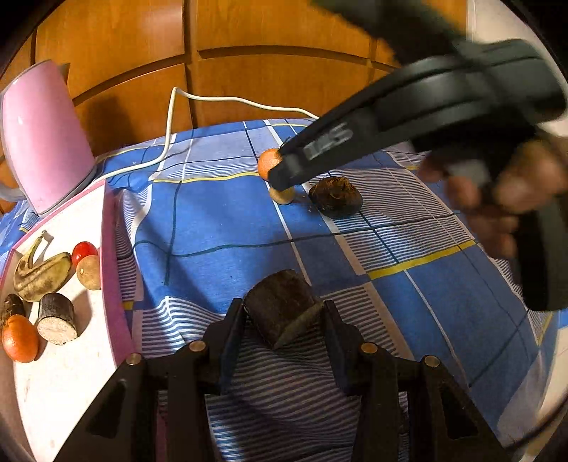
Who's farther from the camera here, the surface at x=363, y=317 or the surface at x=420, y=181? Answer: the surface at x=420, y=181
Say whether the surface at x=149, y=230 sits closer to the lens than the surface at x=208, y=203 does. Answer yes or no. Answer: yes
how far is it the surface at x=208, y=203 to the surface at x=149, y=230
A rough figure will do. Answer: 6 centimetres
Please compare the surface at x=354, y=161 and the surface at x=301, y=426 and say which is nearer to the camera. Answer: the surface at x=301, y=426
